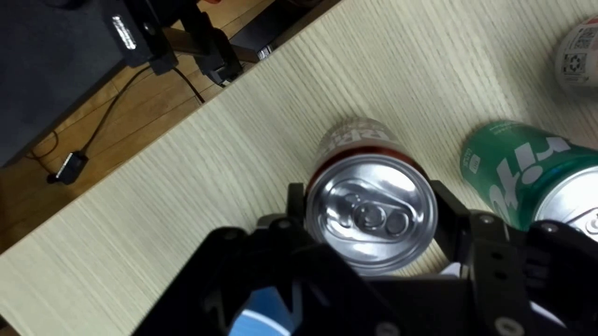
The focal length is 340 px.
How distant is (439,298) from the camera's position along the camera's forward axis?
0.295 feet

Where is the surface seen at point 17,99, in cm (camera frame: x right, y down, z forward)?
(-21.6, -5.3, 26.1)

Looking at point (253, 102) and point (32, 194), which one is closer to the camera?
point (253, 102)

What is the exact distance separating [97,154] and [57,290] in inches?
40.06

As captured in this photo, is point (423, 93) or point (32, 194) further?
point (32, 194)

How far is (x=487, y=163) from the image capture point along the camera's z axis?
20.9cm

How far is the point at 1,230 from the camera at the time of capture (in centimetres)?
132.5

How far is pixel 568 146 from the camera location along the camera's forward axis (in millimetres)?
173

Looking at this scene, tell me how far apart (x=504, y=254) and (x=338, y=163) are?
0.065 metres

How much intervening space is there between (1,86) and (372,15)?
0.917 ft

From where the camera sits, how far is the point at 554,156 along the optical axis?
167 millimetres

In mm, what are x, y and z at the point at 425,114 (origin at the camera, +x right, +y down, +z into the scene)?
(90, -39, 249)

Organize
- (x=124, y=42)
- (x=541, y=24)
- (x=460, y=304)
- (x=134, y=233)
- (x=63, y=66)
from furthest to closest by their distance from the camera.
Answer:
(x=134, y=233) > (x=63, y=66) > (x=541, y=24) > (x=124, y=42) > (x=460, y=304)

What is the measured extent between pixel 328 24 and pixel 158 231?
21.9cm

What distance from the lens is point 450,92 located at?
0.243 metres

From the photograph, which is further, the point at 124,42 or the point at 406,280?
the point at 124,42

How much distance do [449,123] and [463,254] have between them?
14.7 cm

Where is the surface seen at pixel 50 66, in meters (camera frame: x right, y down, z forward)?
(-0.183, -0.074, 0.250)

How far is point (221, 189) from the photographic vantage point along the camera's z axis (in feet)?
0.923

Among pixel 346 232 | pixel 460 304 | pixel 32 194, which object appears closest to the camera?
pixel 460 304

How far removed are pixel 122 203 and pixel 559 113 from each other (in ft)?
1.135

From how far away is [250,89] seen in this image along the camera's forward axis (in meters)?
0.256

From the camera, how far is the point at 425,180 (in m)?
0.135
